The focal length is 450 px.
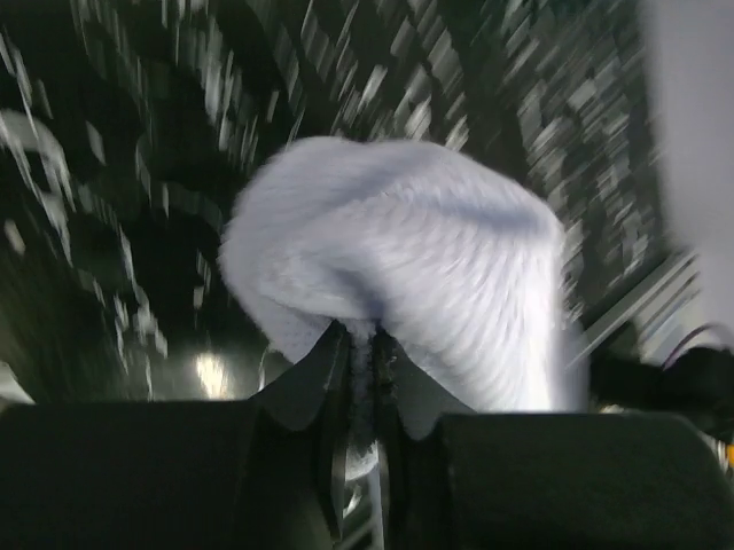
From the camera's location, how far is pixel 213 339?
264mm

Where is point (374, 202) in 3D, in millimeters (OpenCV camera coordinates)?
(2, -24, 138)

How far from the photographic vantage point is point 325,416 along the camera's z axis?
0.261ft

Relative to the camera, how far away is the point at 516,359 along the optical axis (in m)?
0.16

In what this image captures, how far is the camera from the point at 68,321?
22.0cm

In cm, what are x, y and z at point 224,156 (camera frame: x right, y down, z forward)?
(-8.4, -7.1, 25.8)

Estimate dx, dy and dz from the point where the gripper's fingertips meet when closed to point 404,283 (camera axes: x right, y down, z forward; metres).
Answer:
(0.013, -0.018, -0.010)

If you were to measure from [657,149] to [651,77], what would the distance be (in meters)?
0.09

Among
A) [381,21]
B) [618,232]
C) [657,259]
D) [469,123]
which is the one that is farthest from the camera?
[657,259]

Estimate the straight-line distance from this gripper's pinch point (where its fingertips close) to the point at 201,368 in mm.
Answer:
151

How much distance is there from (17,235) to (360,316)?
178 mm

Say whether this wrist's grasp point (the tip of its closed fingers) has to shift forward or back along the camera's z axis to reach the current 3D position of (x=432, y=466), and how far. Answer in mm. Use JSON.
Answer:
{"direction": "back", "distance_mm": 105}

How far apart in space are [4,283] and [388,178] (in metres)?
0.19

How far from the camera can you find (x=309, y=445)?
61mm

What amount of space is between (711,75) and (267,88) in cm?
61.6

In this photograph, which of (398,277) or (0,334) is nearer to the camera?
(398,277)

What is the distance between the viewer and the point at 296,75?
280 mm

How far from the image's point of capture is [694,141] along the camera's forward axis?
624mm

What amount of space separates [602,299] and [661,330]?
0.17 meters

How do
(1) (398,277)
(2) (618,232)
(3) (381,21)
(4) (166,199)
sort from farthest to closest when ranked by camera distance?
(2) (618,232) > (3) (381,21) > (4) (166,199) > (1) (398,277)

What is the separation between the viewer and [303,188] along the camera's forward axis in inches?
6.01

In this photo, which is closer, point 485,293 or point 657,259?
point 485,293

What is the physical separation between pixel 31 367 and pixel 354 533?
0.25 metres

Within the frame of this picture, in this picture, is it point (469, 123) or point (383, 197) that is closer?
point (383, 197)

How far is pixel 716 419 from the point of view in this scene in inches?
15.99

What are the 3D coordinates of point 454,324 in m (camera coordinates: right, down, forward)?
(0.029, 0.015, 0.149)

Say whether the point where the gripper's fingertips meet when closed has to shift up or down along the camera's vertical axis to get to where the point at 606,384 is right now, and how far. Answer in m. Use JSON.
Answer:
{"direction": "down", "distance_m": 0.101}
